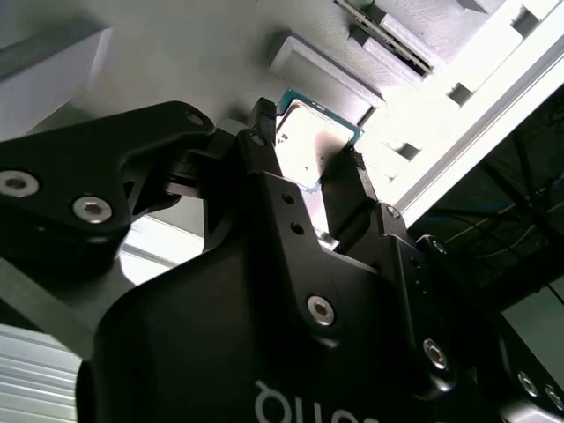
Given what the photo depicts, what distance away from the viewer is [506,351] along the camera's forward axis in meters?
0.090

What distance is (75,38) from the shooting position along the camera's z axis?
136 mm

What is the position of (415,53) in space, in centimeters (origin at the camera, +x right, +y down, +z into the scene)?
(5.5, -6.4, 14.1)

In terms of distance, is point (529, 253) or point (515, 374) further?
point (529, 253)

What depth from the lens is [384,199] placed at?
0.226m

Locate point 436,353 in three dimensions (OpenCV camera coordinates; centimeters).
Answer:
(3.4, 3.1, 7.4)

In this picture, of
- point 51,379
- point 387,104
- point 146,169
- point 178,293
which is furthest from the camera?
point 51,379

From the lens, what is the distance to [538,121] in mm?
1081

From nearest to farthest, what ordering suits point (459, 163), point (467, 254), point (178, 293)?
point (178, 293) → point (459, 163) → point (467, 254)

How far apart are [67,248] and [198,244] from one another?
18.8 cm

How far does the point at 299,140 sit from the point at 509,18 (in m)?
0.118

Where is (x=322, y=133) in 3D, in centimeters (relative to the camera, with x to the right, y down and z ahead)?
(1.8, -3.3, 14.9)

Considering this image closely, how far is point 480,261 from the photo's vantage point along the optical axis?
4.863 feet

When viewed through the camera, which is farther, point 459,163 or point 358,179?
point 459,163

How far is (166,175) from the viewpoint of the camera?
10.6 centimetres

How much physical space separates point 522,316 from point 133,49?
1.345 m

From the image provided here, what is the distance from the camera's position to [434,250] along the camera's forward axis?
0.120 meters

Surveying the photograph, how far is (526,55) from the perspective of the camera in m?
0.173

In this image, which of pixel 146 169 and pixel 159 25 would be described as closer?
pixel 146 169

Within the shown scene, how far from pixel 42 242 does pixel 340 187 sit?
0.116 metres

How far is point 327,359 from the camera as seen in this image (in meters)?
0.067

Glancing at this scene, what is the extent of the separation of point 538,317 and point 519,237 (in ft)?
1.375

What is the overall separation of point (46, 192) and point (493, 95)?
20.7cm
